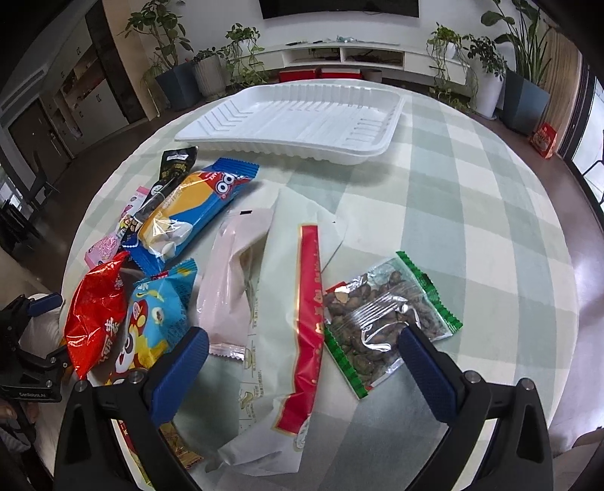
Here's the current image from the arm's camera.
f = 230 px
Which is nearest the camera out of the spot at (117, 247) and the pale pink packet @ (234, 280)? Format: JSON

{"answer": "pale pink packet @ (234, 280)"}

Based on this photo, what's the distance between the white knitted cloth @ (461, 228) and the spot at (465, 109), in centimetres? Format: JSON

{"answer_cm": null}

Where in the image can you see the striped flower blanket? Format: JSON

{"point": null}

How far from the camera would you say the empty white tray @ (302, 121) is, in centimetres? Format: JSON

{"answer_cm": 25.8}

